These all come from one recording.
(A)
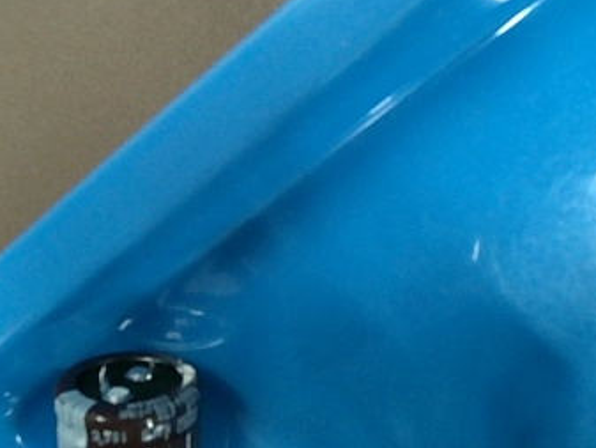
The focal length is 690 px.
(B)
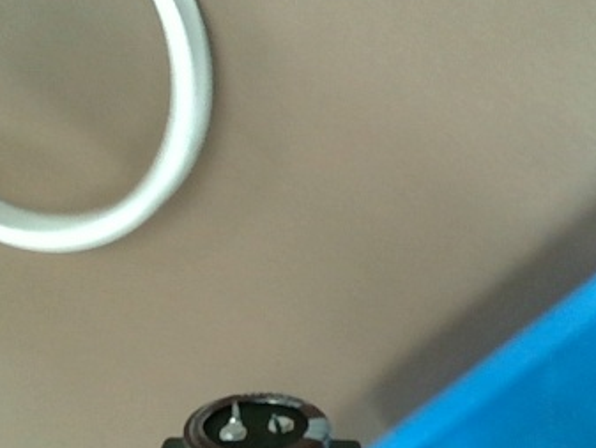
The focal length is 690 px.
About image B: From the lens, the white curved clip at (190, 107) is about 0.290 m away.
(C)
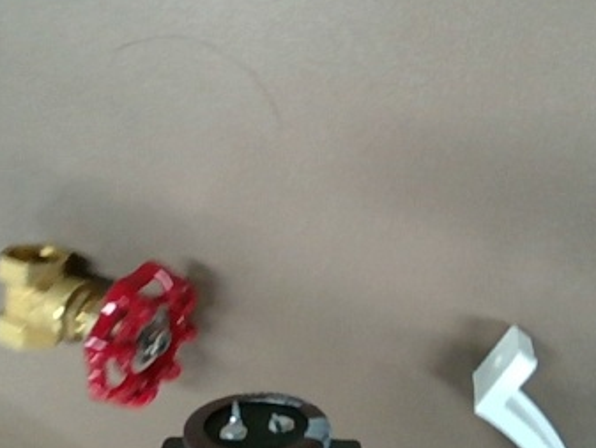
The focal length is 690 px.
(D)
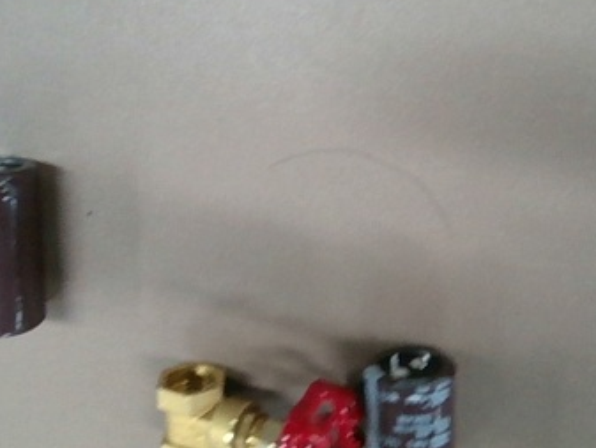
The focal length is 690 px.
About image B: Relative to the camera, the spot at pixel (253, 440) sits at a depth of 0.137 m.
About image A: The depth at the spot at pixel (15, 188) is 0.155 m.
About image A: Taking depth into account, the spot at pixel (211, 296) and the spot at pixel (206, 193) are 0.038 m apart.
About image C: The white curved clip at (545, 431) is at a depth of 0.234 m.
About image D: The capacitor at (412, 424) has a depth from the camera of 0.217 m.
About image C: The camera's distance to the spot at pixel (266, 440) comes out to 0.138 m.
